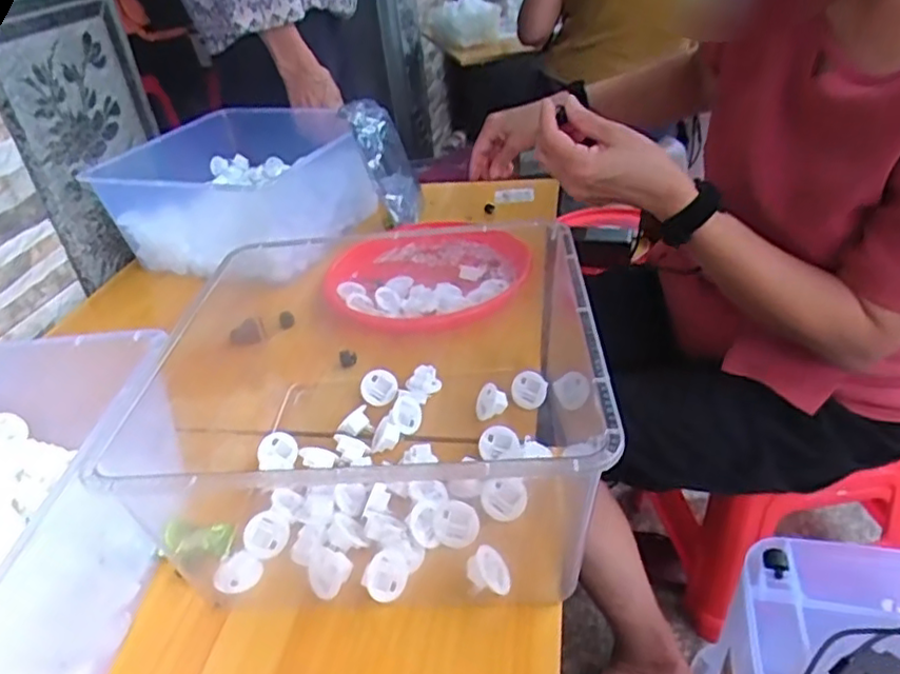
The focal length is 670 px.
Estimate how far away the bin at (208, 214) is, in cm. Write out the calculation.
Edge pixels: (115, 225), (361, 152)
Real size ≈ 35.0 cm
Size in the image = √((361 − 115)² + (225 − 152)²) = 257 px
Depth = focal length × real size / size in the image = 670 × 35.0 / 257 = 91.2 cm
